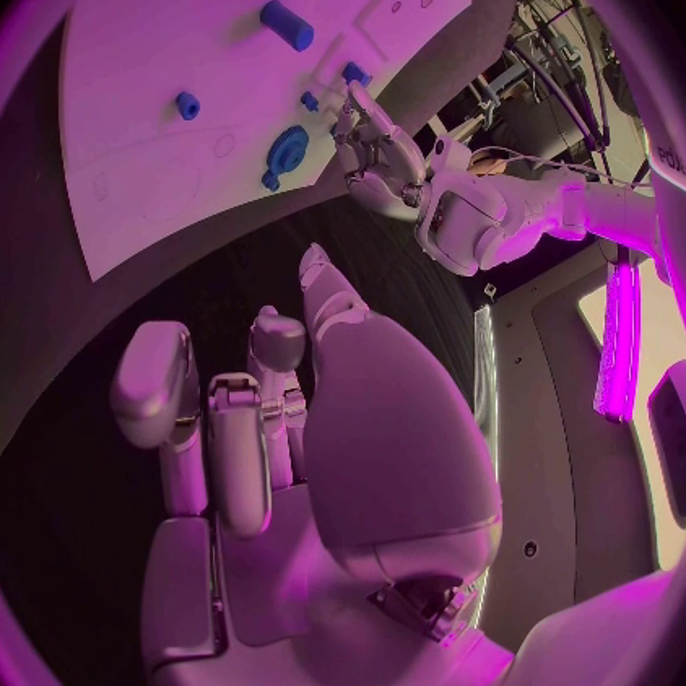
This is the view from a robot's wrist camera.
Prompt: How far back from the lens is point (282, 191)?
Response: 0.33 m

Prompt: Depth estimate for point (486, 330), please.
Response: 2.43 m

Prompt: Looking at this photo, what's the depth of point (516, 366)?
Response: 1.84 m

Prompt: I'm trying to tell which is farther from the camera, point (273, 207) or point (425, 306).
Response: point (425, 306)

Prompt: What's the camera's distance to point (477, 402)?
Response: 1.77 m

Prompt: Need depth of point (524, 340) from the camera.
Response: 1.95 m

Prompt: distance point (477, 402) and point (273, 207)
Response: 2.05 m

